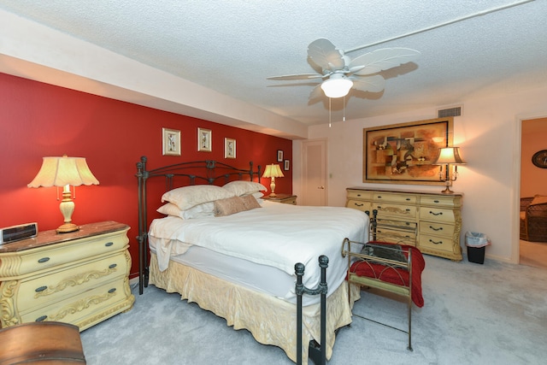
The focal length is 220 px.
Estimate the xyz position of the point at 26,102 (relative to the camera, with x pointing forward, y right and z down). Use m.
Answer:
(2.09, -2.31, -0.75)

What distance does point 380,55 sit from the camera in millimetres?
1622

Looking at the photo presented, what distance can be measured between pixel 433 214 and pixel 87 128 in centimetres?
508

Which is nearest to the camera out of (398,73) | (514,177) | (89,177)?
(89,177)

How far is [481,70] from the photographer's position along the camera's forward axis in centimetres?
262

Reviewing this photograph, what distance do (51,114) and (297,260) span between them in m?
2.75

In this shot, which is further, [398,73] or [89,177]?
[398,73]

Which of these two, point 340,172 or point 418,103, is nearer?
point 418,103

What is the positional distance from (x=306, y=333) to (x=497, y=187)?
4.01 metres

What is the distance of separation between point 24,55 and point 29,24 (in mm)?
256

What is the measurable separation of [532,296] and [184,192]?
4.27 metres

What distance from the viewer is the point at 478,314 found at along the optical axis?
226 cm

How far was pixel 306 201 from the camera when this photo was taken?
235 inches

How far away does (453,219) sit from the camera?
3.62 metres

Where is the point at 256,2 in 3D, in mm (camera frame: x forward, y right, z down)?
(1583, -118, -1269)

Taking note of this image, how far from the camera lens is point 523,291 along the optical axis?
2.66 metres

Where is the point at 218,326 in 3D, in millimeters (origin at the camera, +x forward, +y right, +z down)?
(2115, -521, 1357)

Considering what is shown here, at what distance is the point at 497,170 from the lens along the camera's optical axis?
360 cm

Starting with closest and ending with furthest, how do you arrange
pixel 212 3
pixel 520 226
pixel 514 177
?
pixel 212 3, pixel 514 177, pixel 520 226

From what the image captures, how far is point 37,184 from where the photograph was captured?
6.25ft

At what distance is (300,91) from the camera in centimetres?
326

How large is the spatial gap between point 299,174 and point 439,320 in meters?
4.27

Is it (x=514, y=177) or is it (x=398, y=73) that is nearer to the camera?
(x=398, y=73)
